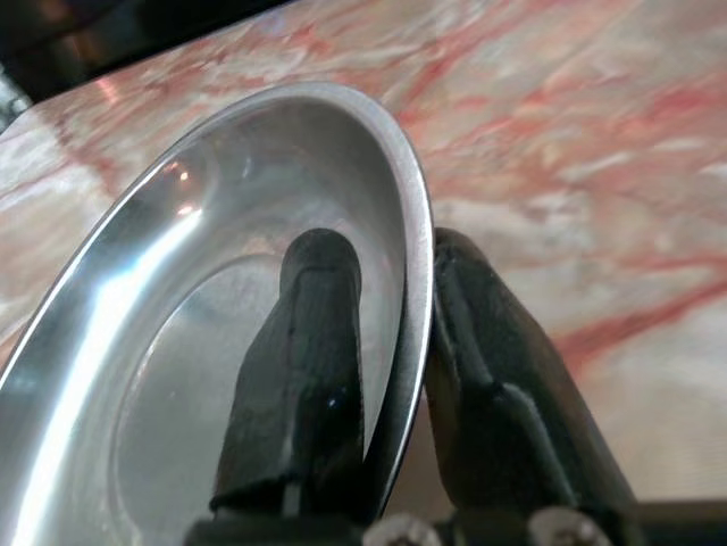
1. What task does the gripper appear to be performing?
Grasping a metal dish by its rim
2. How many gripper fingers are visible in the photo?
Two gripper fingers are visible.
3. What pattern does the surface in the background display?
The surface displays a marbled pattern with reddish veins over pale, pinkish tones.
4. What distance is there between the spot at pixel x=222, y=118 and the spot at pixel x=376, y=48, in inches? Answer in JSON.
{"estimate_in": 10.8}
